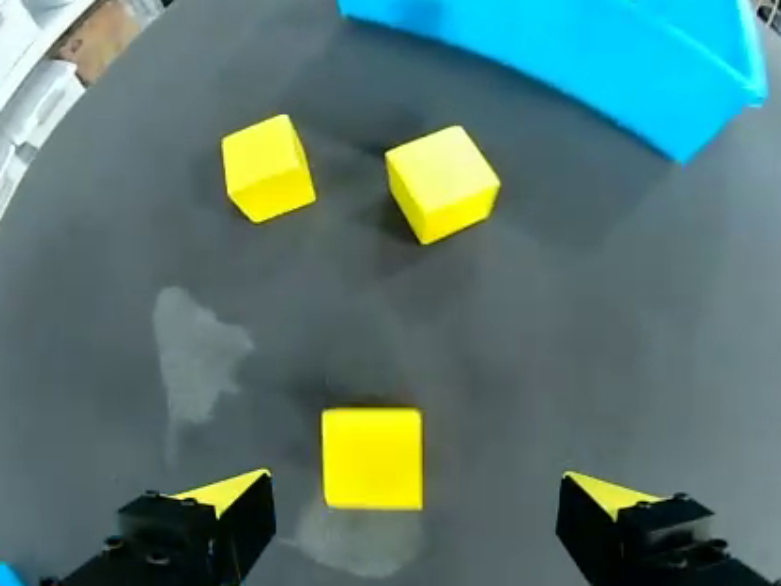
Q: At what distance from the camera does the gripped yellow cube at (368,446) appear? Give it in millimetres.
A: 116 millimetres
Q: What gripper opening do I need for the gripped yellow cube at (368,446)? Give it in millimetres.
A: 30 millimetres
